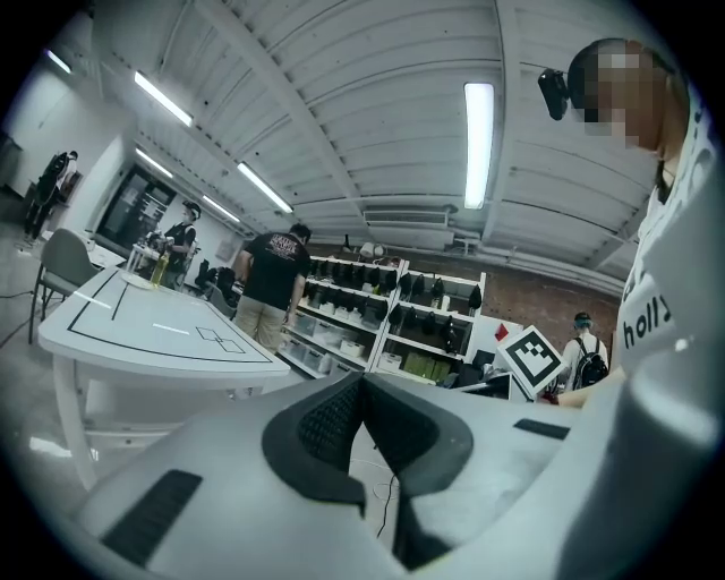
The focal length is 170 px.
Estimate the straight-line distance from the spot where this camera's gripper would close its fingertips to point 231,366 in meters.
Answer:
0.418

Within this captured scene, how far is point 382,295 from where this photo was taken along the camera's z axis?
2478 mm

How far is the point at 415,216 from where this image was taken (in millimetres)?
2372

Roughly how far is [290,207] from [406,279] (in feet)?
8.064

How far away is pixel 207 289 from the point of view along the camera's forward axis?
4.284 meters

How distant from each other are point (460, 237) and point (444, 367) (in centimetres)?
187.3

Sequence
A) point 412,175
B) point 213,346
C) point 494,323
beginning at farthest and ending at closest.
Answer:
point 412,175 → point 494,323 → point 213,346

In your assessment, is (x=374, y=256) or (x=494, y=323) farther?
(x=374, y=256)

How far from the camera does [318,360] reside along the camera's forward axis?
7.538 ft

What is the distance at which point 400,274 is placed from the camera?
222.5cm

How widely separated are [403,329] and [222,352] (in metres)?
1.953

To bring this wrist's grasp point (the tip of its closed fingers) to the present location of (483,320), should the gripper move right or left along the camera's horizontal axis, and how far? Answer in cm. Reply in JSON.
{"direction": "right", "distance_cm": 137.6}

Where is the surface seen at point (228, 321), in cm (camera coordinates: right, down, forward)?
(-63.0, 14.4, 69.7)

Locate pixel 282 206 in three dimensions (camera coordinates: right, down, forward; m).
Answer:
(-1.448, -1.580, 2.864)

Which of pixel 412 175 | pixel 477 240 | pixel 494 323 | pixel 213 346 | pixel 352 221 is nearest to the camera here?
pixel 213 346

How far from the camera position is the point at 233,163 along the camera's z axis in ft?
7.830

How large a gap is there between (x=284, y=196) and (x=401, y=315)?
336.5 cm

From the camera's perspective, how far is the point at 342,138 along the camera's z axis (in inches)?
66.57

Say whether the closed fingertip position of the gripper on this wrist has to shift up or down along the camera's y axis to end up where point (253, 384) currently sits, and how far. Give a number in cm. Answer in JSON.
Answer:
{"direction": "down", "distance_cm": 21.4}

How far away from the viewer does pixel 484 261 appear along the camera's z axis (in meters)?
2.353

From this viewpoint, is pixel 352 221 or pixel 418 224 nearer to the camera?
pixel 418 224

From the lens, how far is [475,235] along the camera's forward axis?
221.9cm

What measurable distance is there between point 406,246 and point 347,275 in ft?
4.045

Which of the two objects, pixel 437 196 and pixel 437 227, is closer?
pixel 437 196

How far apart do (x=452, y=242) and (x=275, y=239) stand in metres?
2.401

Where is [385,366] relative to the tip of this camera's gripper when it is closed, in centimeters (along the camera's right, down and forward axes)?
(29.4, 84.1, 181.7)

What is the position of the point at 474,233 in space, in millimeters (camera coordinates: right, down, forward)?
(1698, -856, 2222)
